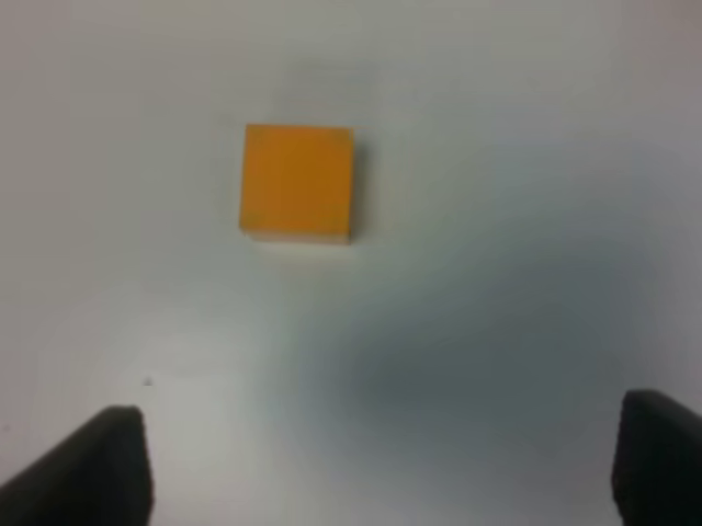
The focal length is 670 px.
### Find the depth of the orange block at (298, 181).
25.3 centimeters

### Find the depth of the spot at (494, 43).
30.9 centimeters

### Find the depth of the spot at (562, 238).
29.3 centimeters

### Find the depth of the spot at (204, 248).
28.7 centimeters

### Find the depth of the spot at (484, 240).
29.1 centimeters

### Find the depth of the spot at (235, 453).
27.5 centimeters

